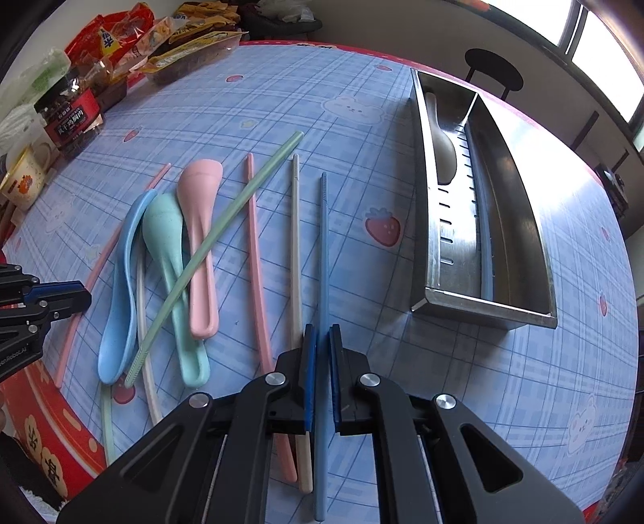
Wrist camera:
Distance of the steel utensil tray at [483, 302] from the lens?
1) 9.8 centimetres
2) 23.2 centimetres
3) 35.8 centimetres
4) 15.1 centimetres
1
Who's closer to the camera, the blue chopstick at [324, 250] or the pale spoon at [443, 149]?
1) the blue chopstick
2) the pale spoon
1
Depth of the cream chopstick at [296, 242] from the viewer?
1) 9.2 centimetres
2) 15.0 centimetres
2
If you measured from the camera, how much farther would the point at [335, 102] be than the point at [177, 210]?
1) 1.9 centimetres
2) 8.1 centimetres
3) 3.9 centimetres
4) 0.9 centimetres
2
